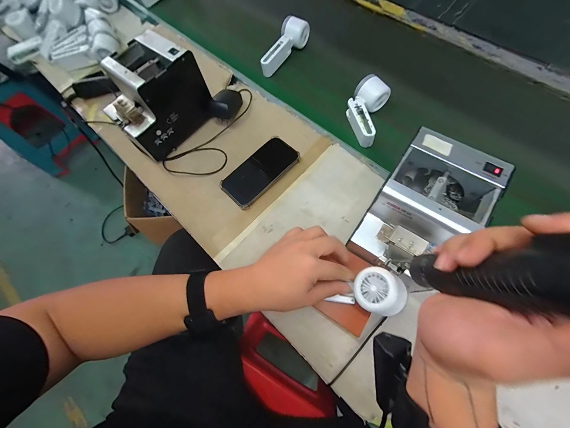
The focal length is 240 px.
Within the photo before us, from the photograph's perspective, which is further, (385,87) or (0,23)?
(0,23)

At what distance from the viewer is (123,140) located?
0.56 meters

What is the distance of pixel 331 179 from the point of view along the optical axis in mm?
485

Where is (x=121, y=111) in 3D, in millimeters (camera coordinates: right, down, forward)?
(-316, -199, 473)

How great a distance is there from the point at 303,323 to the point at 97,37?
89.1 centimetres

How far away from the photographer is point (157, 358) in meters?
0.45

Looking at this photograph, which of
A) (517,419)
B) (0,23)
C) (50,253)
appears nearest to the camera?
(517,419)

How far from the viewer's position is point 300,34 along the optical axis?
0.62 meters

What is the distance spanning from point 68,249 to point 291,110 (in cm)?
181.3

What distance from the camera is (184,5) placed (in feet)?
2.83

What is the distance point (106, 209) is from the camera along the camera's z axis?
150.2 centimetres

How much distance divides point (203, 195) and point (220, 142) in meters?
0.14

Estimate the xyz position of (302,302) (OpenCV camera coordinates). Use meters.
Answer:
(0.023, 0.112, 0.311)

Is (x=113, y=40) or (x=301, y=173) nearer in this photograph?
(x=301, y=173)

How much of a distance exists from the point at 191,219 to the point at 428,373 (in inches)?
16.52

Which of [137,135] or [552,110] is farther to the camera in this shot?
[552,110]

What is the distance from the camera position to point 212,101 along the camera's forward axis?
54.2 centimetres

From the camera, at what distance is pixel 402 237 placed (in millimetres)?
328

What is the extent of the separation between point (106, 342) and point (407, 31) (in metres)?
0.94

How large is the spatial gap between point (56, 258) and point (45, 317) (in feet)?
6.14

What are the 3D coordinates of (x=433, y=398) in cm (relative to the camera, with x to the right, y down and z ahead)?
(10.6, 13.1, 17.4)

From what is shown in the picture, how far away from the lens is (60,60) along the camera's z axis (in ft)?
2.38

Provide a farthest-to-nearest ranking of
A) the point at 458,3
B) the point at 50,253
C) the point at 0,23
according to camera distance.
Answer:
the point at 50,253 > the point at 0,23 > the point at 458,3
